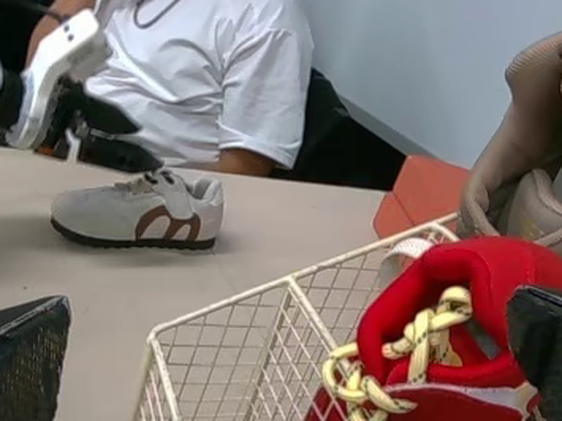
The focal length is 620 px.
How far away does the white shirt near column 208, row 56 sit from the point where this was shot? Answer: about 36.6 inches
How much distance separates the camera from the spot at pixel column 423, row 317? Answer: about 8.3 inches
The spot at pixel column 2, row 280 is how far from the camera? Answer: about 17.5 inches
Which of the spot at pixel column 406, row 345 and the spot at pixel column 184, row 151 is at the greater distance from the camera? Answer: the spot at pixel column 184, row 151
